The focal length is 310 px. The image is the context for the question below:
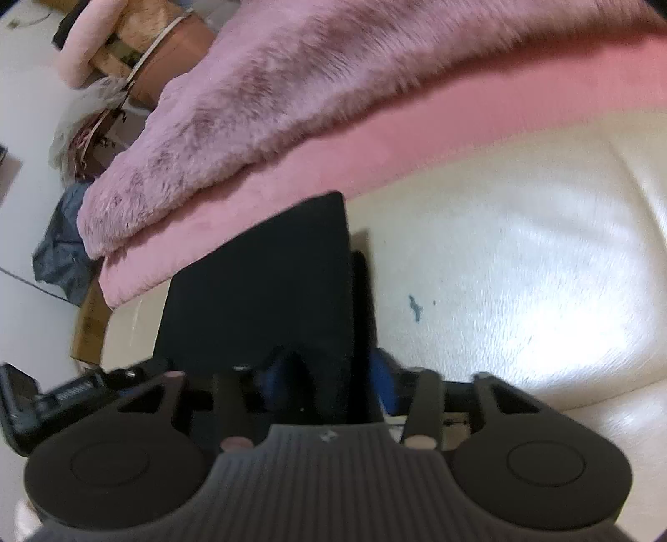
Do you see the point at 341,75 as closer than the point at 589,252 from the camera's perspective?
No

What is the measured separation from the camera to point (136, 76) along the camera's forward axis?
1.206 m

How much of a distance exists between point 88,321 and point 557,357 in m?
1.381

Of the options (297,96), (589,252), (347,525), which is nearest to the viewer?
(347,525)

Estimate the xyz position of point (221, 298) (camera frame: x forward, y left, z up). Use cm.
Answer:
(21.1, 7.6, -1.2)

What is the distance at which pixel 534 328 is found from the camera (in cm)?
11.9

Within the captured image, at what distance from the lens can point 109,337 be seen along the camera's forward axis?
0.503 m

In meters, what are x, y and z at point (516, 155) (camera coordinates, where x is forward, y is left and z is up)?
(0.151, -0.111, 0.074)

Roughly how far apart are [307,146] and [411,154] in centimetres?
9.2

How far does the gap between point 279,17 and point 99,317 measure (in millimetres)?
1273

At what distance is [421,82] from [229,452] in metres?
0.235

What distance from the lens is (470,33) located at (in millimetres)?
137

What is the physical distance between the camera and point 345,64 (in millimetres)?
185

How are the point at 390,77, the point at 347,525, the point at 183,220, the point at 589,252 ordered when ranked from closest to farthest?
the point at 347,525 < the point at 589,252 < the point at 390,77 < the point at 183,220

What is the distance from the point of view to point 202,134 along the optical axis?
250 mm

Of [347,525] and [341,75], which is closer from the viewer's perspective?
[347,525]

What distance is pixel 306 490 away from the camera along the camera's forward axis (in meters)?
0.044

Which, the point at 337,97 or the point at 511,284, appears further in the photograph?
the point at 337,97

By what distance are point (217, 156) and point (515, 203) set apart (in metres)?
0.245

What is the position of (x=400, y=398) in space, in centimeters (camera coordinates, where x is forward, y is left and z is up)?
(8.7, -2.1, -3.5)

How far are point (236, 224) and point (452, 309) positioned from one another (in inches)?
8.72

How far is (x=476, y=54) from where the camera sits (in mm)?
151

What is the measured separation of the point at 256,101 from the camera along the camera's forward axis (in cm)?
21.9
